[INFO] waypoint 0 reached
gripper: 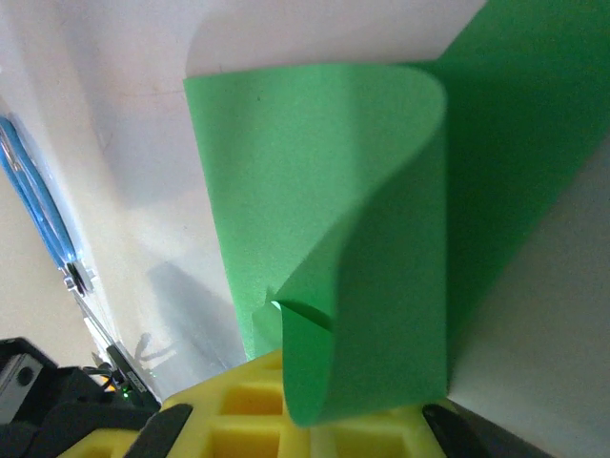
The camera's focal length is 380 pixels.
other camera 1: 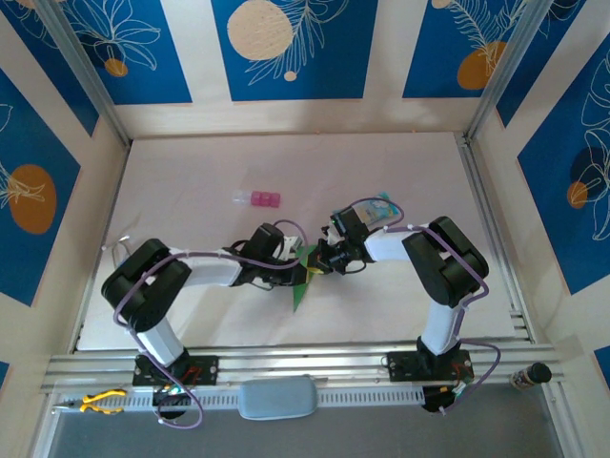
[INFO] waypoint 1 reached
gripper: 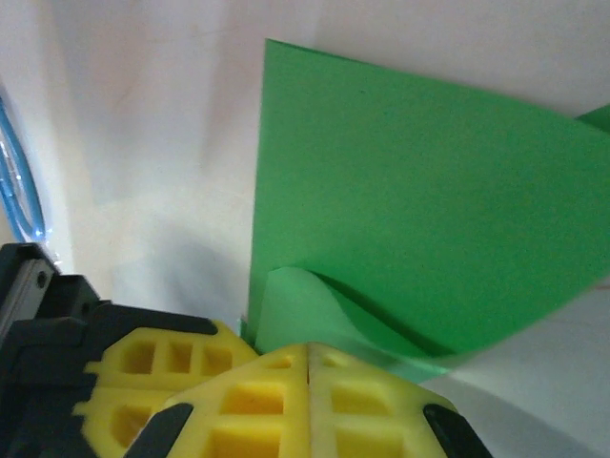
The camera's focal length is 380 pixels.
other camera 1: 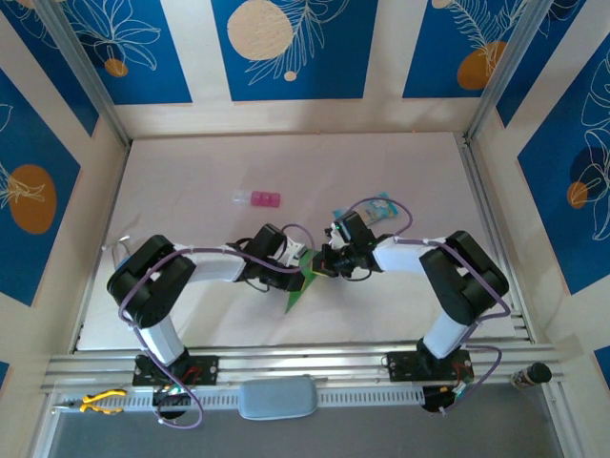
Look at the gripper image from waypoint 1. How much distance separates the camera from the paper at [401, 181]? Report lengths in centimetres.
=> 8.0
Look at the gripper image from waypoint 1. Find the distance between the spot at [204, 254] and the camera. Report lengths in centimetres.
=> 15.3
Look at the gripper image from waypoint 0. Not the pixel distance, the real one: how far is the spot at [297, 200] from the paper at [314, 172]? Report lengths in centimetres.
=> 0.9
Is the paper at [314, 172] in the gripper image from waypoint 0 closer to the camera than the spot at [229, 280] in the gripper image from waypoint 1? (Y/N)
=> Y
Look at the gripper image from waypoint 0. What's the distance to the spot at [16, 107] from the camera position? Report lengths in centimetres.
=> 30.2
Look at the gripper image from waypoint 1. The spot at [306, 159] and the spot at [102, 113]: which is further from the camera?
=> spot at [102, 113]
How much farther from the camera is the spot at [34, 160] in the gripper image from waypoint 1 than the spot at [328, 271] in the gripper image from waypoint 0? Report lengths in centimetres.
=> 25.9
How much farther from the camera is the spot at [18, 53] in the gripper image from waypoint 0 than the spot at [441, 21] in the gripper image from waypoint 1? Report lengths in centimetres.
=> 14.9
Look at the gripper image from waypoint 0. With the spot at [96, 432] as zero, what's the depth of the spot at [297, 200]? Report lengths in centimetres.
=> -3.1
